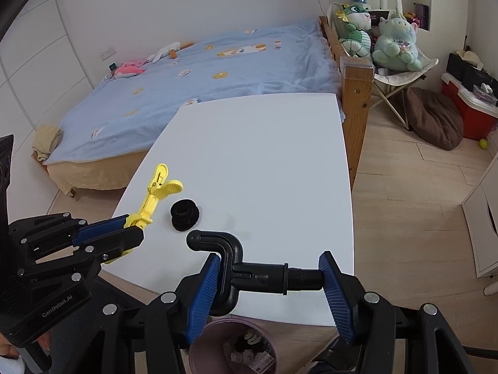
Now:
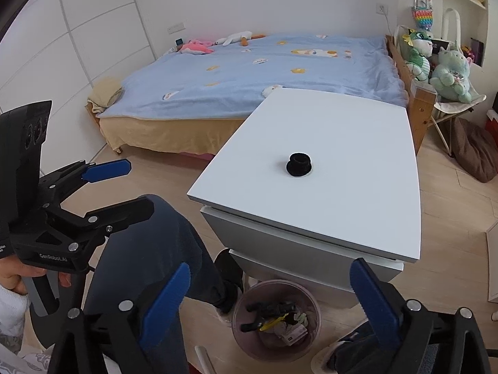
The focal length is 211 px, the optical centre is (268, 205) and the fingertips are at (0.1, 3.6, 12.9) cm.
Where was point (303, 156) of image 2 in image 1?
[186, 203]
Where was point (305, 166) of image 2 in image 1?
[188, 217]
